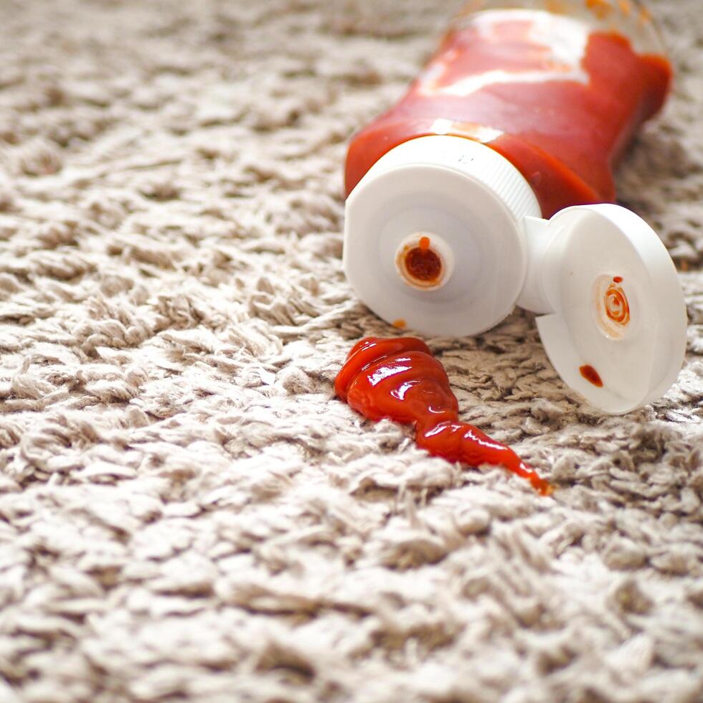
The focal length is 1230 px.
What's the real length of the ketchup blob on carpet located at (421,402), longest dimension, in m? 0.049 meters.
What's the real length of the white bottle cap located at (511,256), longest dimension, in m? 0.074 meters.
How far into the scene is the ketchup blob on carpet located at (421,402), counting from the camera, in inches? 9.6 inches.
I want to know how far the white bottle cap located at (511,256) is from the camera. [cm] 24.7 centimeters.
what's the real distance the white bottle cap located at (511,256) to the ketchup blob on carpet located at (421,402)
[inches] 1.4 inches.
